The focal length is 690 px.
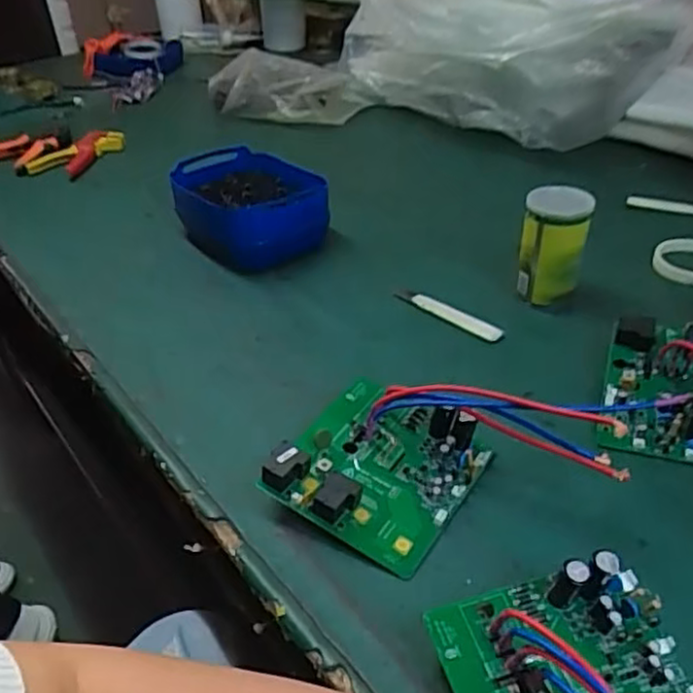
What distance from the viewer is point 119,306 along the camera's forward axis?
843 mm

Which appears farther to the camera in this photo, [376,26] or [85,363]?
[376,26]

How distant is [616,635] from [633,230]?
0.59m

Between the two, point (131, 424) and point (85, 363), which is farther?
point (85, 363)

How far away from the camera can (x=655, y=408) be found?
1.912ft

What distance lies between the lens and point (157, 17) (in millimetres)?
1922

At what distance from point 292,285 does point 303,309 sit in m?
0.07

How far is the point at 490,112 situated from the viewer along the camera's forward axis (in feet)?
3.78

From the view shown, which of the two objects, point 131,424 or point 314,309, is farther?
point 314,309

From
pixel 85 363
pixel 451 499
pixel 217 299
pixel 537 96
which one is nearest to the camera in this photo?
pixel 451 499

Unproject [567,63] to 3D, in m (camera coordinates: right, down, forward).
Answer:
(0.297, -0.377, 0.979)

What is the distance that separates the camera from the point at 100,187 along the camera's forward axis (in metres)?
1.13

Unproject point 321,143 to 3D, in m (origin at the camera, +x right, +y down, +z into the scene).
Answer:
(-0.048, -0.375, 1.334)

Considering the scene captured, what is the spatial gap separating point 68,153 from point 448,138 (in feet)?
2.12

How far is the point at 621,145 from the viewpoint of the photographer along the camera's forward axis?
107.5 centimetres

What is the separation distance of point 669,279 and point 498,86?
1.573 feet

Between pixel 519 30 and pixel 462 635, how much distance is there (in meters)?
0.87

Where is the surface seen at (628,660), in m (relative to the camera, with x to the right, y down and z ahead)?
(0.171, 0.190, 0.403)

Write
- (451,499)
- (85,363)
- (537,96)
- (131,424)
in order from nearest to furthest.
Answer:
(451,499) → (131,424) → (85,363) → (537,96)

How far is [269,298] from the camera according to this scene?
0.79 metres

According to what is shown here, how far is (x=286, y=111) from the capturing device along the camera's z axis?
1313mm

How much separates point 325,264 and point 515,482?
1.359ft

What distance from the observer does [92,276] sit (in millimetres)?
922
